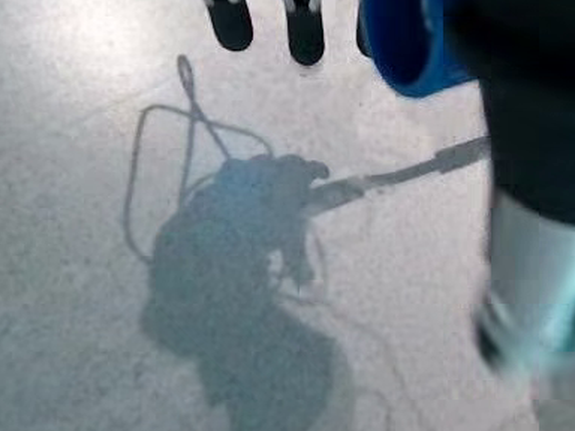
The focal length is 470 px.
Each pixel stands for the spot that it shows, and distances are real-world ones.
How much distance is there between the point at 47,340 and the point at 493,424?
42.3 cm

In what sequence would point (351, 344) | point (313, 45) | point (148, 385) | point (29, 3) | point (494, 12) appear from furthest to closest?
point (351, 344) > point (148, 385) > point (29, 3) > point (313, 45) > point (494, 12)

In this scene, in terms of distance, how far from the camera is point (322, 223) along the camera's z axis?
42.0 cm

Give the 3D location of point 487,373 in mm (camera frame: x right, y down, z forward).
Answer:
(209, 166, 469)

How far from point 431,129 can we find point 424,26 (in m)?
0.35

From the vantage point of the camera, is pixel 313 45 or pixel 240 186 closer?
pixel 313 45

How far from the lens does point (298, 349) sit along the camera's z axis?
1.392 ft

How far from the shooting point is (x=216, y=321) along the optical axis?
405mm

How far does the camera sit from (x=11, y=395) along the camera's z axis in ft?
1.22

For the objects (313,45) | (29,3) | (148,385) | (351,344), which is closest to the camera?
(313,45)

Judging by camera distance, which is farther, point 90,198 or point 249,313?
point 249,313

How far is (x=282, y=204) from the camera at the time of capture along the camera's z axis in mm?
410

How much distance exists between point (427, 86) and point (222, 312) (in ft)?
1.08

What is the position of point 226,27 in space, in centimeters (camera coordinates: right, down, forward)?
(-2.4, -7.9, 20.2)

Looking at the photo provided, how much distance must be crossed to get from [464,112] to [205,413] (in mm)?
365

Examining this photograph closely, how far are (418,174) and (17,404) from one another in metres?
0.37

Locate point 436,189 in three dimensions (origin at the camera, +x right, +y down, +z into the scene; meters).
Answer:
(0.147, -0.026, 0.445)

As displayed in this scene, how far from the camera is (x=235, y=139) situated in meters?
0.40

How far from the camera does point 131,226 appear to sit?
0.38 metres

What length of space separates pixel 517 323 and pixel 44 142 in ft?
1.10

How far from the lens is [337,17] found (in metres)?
0.41

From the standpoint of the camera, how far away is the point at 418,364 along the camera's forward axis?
1.481ft

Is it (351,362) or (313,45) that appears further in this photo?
(351,362)
